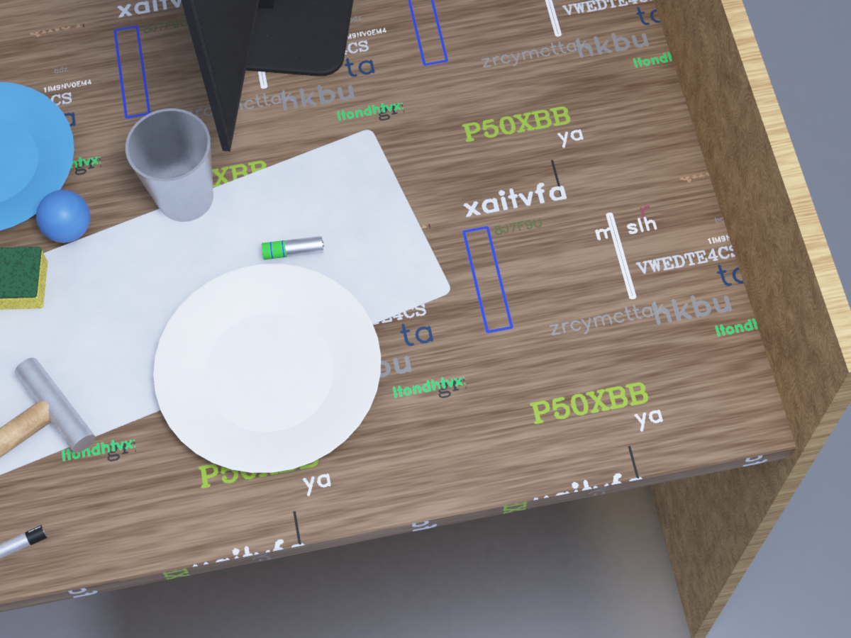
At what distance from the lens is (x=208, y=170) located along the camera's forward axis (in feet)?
5.229

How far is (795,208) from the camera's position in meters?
1.403

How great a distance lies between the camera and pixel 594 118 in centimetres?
170.5

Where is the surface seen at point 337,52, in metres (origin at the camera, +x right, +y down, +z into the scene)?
(-0.101, -0.304, 1.738)

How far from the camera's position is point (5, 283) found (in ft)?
5.234

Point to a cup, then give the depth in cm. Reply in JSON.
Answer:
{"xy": [173, 156], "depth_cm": 165.3}

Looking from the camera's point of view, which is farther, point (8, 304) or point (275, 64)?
point (275, 64)

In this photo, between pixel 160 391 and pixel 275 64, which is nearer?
pixel 160 391

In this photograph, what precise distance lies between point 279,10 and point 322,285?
0.367 metres

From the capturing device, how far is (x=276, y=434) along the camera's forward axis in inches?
60.88

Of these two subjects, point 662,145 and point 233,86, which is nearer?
point 233,86

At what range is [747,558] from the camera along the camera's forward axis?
6.125ft

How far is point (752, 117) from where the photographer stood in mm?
1473

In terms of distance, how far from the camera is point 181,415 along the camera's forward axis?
60.88 inches

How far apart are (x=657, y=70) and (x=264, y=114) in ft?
1.472

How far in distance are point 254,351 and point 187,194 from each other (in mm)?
180

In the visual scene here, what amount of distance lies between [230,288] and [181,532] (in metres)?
0.265

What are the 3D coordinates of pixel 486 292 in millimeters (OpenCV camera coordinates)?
(64, -28, 1616)

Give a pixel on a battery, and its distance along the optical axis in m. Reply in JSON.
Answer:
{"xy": [292, 247], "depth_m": 1.624}
